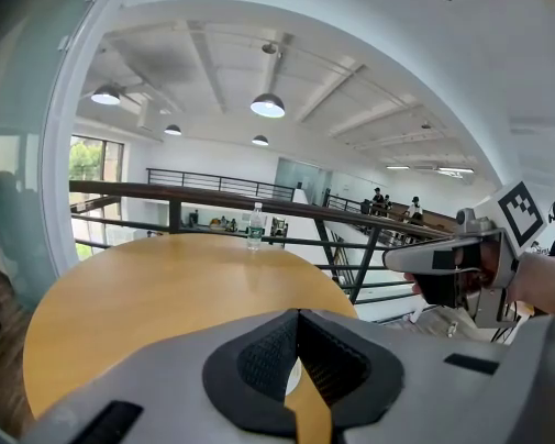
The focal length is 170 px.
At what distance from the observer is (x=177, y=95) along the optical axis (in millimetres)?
4100

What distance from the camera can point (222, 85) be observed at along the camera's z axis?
3.837 m

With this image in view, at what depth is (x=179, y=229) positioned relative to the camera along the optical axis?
0.885 meters

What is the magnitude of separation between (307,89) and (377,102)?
6.201ft

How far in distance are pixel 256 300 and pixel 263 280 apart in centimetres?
10.9

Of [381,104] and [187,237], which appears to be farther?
[381,104]

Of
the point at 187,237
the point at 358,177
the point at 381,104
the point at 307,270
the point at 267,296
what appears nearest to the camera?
the point at 267,296

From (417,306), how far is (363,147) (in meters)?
6.182

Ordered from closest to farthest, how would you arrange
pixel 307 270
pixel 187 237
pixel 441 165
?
pixel 307 270 < pixel 187 237 < pixel 441 165

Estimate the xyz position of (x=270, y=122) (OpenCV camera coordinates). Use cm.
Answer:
(-30.5, -375.4, 576.3)

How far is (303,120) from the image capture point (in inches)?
218.81

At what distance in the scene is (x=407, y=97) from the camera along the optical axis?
7.250 ft

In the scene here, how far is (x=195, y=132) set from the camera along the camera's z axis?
5.491 metres

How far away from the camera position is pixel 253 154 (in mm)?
6169

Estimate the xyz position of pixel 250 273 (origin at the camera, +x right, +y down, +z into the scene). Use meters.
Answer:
(-0.105, 0.191, 0.604)

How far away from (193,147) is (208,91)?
2252 millimetres

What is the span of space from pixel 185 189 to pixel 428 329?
2469 mm

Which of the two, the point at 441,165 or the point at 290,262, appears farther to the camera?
the point at 441,165

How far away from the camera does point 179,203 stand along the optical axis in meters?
0.873

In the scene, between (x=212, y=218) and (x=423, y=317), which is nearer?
(x=423, y=317)

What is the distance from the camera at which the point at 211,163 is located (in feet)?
19.682

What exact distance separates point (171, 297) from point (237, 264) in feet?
0.939

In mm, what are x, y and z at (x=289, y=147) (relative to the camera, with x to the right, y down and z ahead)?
(435, -2907, 6168)
